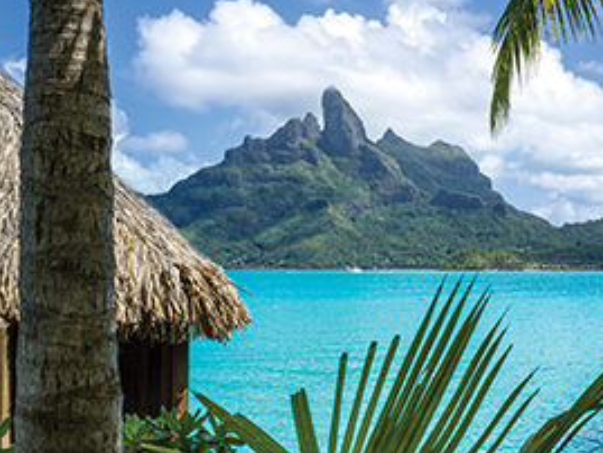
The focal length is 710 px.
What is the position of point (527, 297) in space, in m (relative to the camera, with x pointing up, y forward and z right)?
(-6.21, 60.02, 19.90)

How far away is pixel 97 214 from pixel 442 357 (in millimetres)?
987

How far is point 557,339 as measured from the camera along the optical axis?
30.1m

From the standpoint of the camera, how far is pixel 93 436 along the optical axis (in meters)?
1.64

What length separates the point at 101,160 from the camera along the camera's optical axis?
5.83 feet

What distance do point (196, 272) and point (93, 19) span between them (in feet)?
13.1

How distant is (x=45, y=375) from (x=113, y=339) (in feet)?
0.51

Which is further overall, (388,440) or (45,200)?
(45,200)

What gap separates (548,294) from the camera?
6328 centimetres

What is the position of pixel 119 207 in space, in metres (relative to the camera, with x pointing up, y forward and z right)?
(0.13, 5.61, -1.28)

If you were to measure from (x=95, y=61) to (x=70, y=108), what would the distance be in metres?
0.14

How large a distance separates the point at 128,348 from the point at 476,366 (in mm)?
5505

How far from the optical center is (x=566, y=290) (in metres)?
70.7

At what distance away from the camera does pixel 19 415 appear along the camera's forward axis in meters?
1.68

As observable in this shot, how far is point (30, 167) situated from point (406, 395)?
1.12 metres

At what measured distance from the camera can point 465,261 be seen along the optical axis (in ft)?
252

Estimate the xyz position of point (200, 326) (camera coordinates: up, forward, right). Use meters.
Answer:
(-0.77, 5.68, -0.73)

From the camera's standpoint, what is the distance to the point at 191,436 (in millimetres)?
2347

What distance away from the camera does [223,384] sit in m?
20.4
